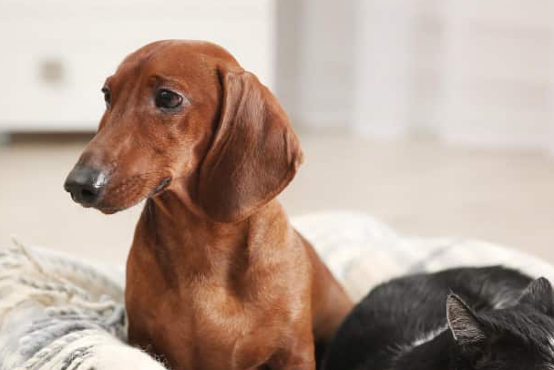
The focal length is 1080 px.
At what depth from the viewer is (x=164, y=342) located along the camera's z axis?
3.73 ft

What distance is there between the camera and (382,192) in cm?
271

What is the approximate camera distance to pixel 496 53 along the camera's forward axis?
3219 millimetres

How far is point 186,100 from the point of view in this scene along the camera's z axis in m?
1.03

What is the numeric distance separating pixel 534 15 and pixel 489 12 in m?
0.13

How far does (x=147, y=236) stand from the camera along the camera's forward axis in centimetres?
113

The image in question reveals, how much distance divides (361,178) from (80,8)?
0.91 m

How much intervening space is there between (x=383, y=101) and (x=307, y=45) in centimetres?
34

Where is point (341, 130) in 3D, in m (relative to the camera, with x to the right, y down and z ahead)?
(0.20, -0.17, 3.45)

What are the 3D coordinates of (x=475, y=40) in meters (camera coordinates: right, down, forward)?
(0.58, -0.43, 3.22)

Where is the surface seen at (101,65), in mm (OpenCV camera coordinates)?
(-491, -335, 3041)

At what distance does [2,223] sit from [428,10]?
1.55 m

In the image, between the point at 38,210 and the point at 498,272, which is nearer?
the point at 498,272

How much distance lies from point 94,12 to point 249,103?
2046mm

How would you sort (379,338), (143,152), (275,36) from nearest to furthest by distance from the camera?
(143,152)
(379,338)
(275,36)

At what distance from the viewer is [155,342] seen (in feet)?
3.77

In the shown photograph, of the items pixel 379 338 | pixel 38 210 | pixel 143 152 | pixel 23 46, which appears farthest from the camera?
pixel 23 46

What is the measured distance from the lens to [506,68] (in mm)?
3202

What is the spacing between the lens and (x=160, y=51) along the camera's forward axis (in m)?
1.06

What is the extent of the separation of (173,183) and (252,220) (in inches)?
4.3

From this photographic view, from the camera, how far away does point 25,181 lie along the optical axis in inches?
108

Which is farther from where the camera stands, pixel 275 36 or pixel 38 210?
pixel 275 36

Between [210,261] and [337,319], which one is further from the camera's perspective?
[337,319]
